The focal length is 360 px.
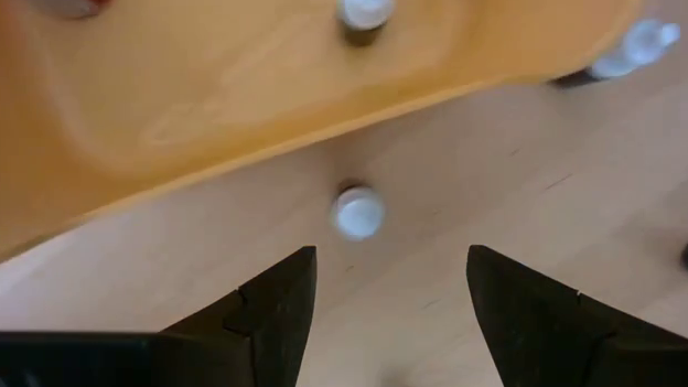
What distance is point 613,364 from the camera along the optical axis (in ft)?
0.176

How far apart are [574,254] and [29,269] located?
253 millimetres

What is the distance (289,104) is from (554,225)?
0.139m

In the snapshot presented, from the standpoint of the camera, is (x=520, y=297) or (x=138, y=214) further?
(x=138, y=214)

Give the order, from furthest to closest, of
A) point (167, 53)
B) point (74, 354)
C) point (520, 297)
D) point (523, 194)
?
point (523, 194) → point (167, 53) → point (520, 297) → point (74, 354)

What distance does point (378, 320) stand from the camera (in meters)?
0.171

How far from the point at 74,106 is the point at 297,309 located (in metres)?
0.127

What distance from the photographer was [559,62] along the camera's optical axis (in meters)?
0.089

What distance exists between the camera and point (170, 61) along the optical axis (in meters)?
0.144

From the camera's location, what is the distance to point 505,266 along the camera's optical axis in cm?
8.8

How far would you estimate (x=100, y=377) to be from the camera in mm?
36

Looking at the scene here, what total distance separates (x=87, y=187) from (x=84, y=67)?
49 mm

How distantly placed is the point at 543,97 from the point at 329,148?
102 millimetres

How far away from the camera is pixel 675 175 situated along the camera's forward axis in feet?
0.577

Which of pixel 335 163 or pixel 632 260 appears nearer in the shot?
pixel 335 163

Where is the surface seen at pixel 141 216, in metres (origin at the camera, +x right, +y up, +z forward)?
(-0.088, -0.010, 0.156)

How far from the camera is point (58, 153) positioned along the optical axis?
136 millimetres

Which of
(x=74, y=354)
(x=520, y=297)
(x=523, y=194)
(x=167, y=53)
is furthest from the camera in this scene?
(x=523, y=194)

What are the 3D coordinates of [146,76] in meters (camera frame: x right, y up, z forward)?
(-0.079, 0.047, 0.144)

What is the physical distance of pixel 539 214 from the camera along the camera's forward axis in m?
0.172

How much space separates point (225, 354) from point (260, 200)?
10.2 cm

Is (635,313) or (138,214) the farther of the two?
(635,313)

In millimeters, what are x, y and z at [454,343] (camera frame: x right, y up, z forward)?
(56, -75, 177)
